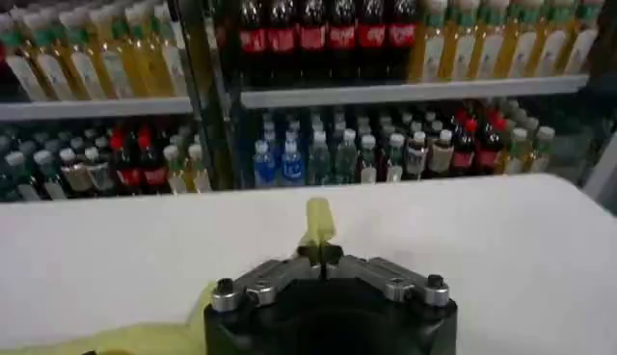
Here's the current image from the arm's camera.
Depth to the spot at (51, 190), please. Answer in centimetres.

91.1 cm or so.

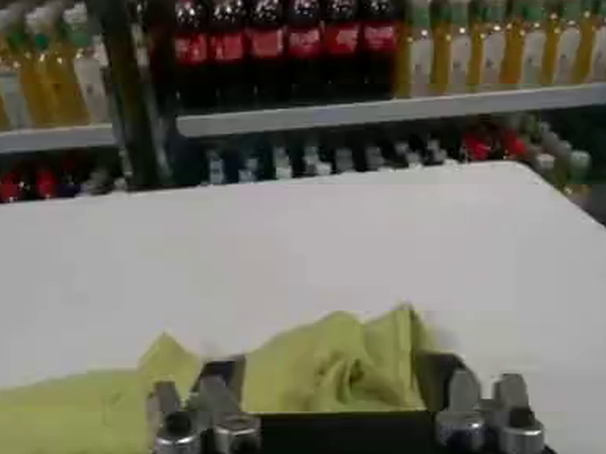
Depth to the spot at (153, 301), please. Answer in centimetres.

37.7 cm or so.

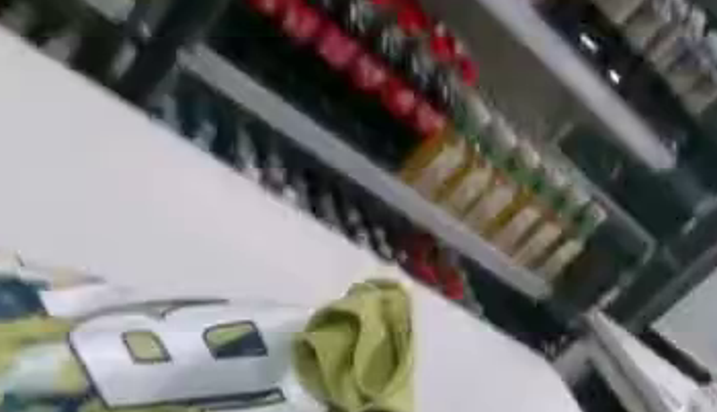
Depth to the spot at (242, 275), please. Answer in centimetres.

43.9 cm or so.

